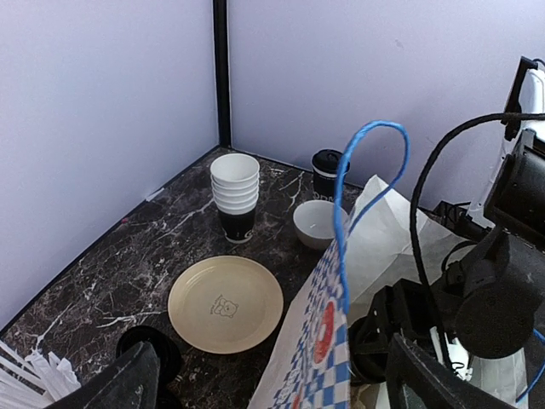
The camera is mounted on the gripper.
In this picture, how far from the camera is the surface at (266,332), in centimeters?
Estimated at 43.8 centimeters.

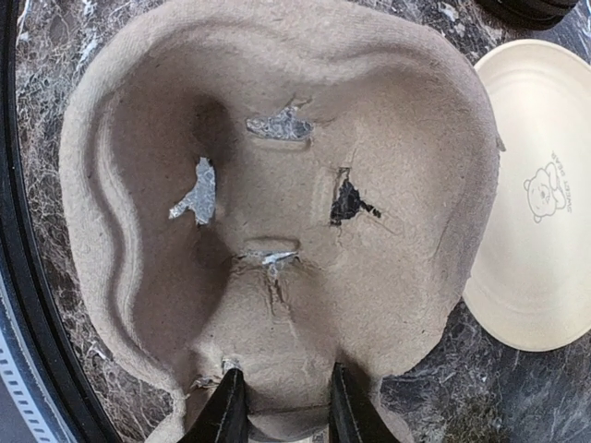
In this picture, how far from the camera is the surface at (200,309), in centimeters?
Estimated at 9.4 centimeters.

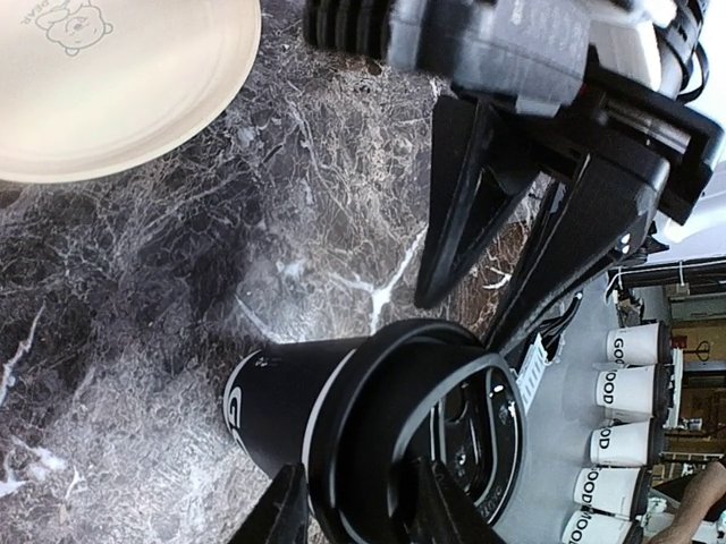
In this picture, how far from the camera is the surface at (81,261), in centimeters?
Estimated at 14.4 centimeters.

